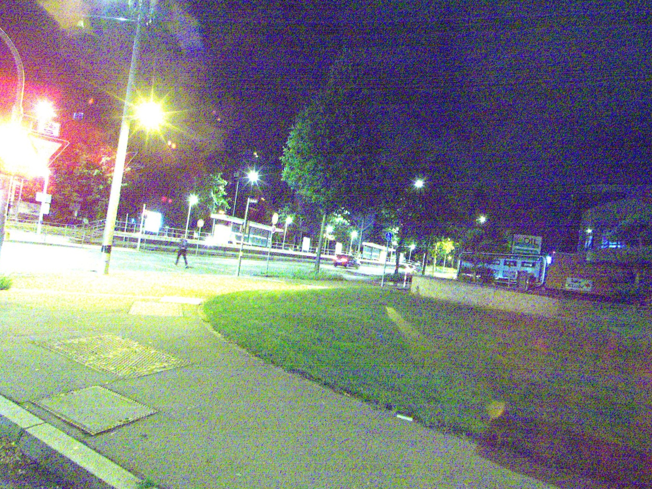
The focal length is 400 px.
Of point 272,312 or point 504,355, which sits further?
point 272,312

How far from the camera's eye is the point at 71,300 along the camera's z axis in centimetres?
755

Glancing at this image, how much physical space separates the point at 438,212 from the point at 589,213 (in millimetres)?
31186

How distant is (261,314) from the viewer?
286 inches

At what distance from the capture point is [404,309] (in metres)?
7.07

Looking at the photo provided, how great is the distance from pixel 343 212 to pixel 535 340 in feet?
72.4

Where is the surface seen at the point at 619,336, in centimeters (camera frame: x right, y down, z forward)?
(464, 140, 654)

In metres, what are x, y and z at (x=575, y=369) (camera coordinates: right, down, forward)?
(3.09, 1.50, 5.08)

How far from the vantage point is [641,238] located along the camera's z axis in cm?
1125

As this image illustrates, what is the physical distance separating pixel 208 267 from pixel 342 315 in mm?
18460

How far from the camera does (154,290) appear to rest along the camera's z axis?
1031 cm

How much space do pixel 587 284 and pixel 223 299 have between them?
60.6m

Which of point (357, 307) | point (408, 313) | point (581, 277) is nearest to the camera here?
point (408, 313)

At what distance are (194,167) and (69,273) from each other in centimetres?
4461

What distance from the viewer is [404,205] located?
3485 cm

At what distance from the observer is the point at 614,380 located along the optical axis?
483 centimetres

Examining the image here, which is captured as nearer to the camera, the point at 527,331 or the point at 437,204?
the point at 527,331

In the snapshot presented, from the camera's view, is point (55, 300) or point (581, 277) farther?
point (581, 277)

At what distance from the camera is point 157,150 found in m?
69.7

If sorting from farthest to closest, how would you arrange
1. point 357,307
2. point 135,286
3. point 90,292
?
point 135,286, point 90,292, point 357,307

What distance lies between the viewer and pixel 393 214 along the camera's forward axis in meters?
36.9

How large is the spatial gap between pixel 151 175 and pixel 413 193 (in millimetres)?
51986

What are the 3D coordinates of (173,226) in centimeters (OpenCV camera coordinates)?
(-2529, -279, 6563)
